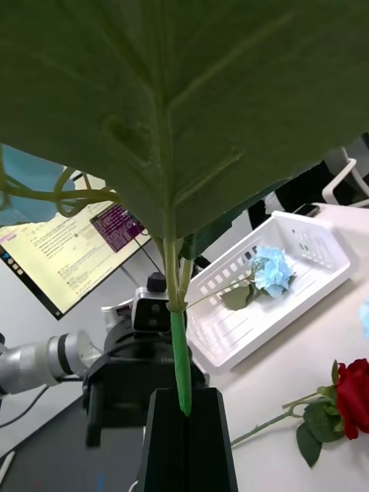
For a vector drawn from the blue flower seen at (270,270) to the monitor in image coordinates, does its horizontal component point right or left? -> Left.
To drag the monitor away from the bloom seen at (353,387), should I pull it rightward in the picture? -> No.
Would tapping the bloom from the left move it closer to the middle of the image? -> No.
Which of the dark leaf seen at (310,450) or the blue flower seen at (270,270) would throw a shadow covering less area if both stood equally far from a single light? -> The dark leaf.
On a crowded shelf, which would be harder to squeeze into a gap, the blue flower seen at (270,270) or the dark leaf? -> The blue flower.
